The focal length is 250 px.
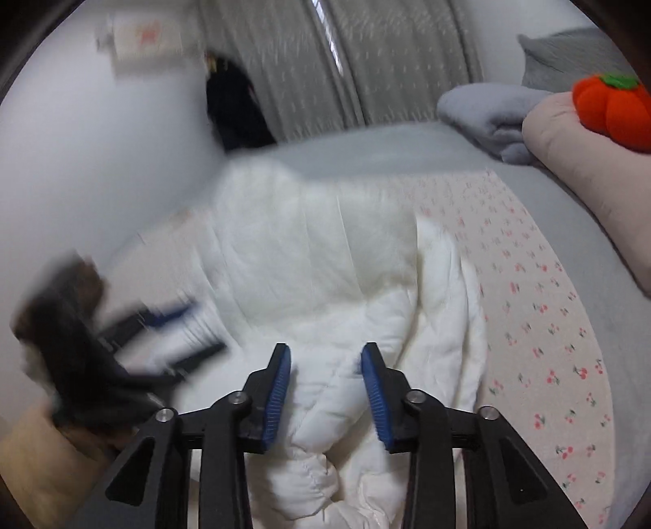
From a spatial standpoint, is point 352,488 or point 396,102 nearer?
point 352,488

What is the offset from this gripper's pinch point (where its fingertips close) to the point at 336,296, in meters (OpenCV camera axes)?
(0.005, -0.030, 0.014)

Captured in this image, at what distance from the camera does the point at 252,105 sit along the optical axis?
5.179ft

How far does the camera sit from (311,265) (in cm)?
14.4

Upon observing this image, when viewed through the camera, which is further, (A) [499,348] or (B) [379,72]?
(B) [379,72]

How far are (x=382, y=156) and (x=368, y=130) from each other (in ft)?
1.706

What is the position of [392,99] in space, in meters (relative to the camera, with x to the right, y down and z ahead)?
(0.522, -1.453, 1.518)

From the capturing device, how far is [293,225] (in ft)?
0.488

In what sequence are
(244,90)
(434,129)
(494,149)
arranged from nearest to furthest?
(494,149) < (434,129) < (244,90)

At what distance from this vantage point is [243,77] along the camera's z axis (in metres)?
1.437

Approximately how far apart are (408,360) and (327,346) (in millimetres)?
45

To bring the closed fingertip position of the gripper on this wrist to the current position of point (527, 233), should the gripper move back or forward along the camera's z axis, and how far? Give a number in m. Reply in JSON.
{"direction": "forward", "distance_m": 0.120}

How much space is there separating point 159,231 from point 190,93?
1588 millimetres

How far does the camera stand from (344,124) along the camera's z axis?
5.636 ft

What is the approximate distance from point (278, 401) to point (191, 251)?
46.5cm

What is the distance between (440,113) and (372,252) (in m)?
1.164

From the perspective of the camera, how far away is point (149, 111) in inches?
42.14

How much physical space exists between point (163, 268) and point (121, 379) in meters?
0.406

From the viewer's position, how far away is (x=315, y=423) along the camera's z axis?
9.5cm

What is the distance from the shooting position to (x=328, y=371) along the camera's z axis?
11.3 cm

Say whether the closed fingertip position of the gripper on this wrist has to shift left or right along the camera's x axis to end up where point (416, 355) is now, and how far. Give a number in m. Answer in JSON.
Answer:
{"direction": "right", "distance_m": 0.049}

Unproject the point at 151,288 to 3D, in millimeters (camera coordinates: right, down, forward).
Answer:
(-325, 7, 385)

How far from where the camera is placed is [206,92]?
4.666 ft

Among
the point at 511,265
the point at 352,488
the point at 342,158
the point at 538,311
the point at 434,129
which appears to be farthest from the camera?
the point at 434,129

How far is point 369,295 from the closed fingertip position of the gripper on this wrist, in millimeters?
40

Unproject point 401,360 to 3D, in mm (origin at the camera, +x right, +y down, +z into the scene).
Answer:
(42, 41, 129)
